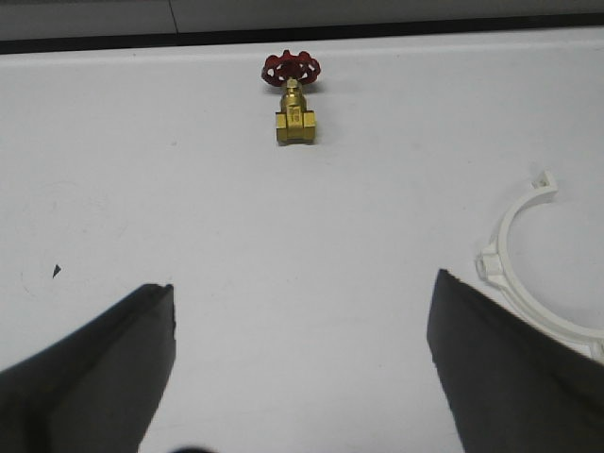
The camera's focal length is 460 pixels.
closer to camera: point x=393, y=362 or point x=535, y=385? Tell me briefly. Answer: That's point x=535, y=385.
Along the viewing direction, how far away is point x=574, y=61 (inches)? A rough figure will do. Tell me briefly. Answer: I'd estimate 18 in.
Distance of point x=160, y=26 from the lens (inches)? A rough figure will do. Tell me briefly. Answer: Around 18 in.
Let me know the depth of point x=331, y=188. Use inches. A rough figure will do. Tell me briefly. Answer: Somewhere near 15 in.
